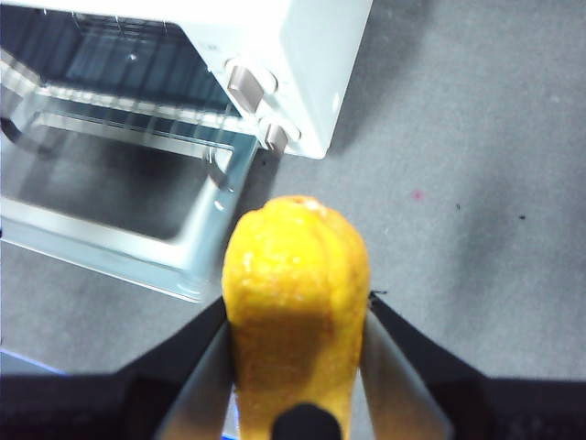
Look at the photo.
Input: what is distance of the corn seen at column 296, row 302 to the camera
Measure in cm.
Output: about 9.3 centimeters
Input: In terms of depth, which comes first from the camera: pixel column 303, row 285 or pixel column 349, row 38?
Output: pixel column 303, row 285
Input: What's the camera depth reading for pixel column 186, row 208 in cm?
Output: about 43.6 centimeters
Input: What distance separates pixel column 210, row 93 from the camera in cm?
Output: about 44.3 centimeters
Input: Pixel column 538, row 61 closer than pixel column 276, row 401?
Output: no
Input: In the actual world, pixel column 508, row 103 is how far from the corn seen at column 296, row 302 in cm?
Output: about 38.6 centimeters
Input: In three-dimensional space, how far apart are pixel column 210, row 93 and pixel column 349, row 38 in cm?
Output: about 16.4 centimeters
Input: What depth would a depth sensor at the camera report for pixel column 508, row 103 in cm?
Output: about 39.6 centimeters
